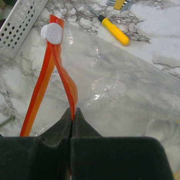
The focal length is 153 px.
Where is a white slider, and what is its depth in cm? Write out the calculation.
Position in the image: (51, 34)
Edge pixels: (40, 33), (62, 33)
Span in pixels = 62 - 40 = 22 px
Actual span ≈ 1.6 cm
Depth = focal length * actual span / span in pixels = 153 * 1.6 / 22 = 11.1 cm
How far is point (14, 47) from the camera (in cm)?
43.0
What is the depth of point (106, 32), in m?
0.360
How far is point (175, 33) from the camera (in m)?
0.307
